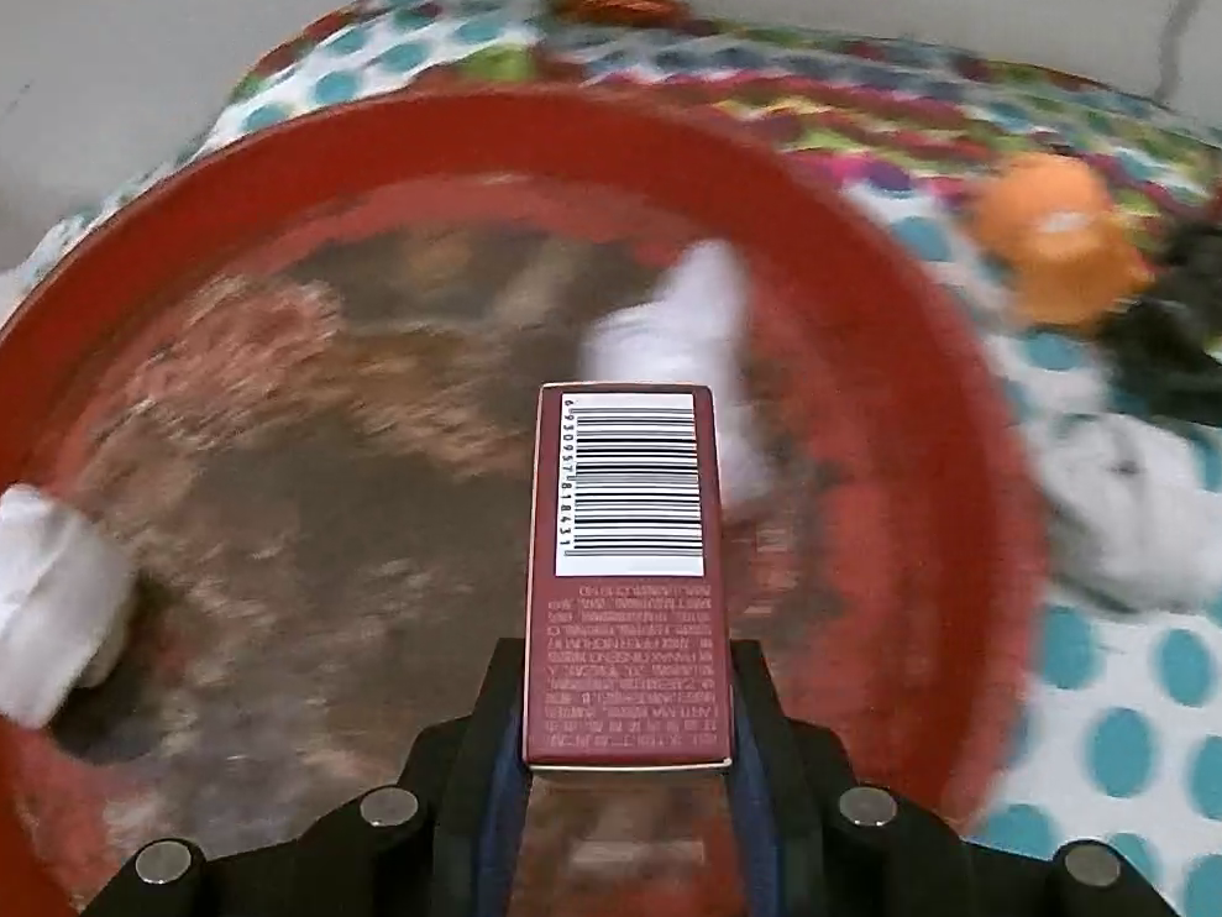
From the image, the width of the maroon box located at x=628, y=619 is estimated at 2.8 cm.
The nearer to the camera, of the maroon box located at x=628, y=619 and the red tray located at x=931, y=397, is the maroon box.
